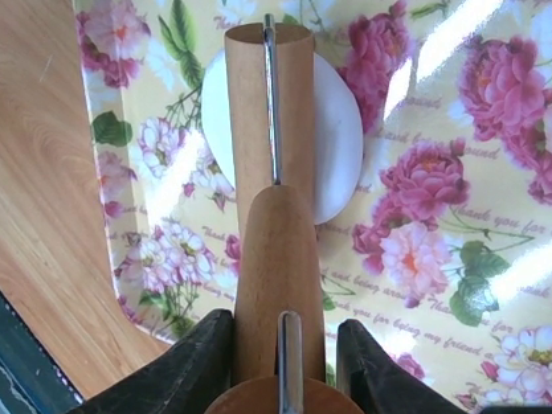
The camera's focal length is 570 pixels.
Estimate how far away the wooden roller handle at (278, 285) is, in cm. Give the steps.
True size ≈ 2.0 cm
Edges: (238, 285), (319, 285)
Apparent size = 319 − 238 = 81 px
Distance from the camera = focal length × true size / apparent size = 570 × 2.0 / 81 = 14.1 cm
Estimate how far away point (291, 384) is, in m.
0.092
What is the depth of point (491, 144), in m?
0.201
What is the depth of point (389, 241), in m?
0.237
